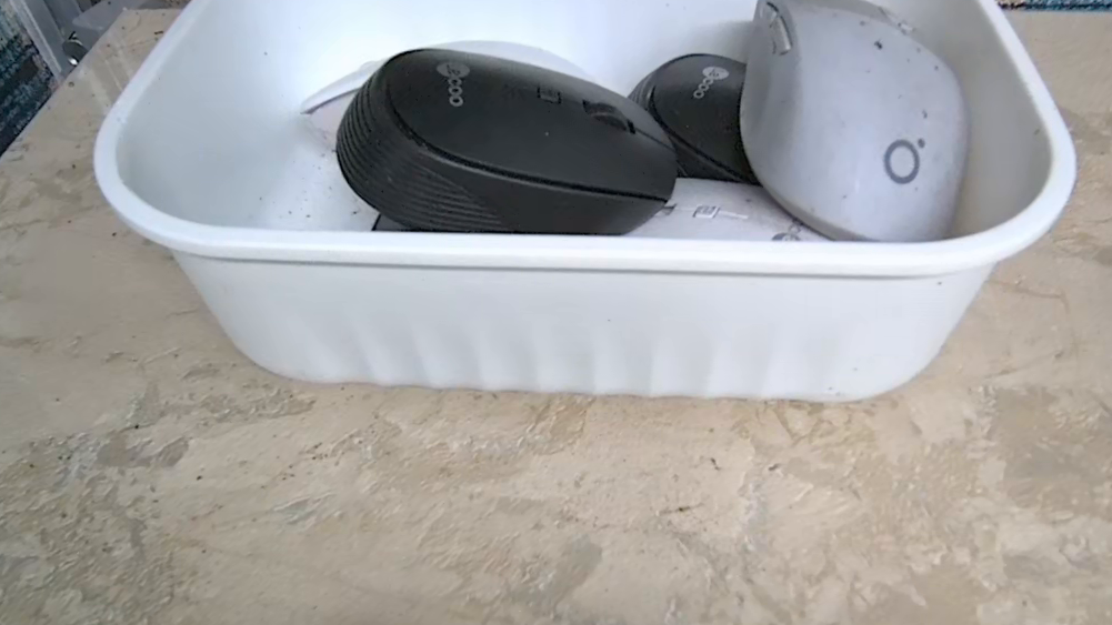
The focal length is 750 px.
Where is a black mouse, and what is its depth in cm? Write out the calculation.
Pixel: (499, 145)
Endpoints: (335, 136), (674, 148)
Size in the image = √((674 − 335)² + (148 − 136)²) = 339 px
Real size ≈ 9.7 cm
Depth = focal length × real size / size in the image = 750 × 9.7 / 339 = 21.5 cm
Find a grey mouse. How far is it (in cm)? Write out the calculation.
Pixel: (857, 122)
Endpoints: (741, 105), (968, 129)
Size in the image = √((968 − 741)² + (129 − 105)²) = 228 px
Real size ≈ 6.2 cm
Depth = focal length × real size / size in the image = 750 × 6.2 / 228 = 20.4 cm
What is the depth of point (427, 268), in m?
0.169
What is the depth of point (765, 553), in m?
0.190
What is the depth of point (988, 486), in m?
0.200
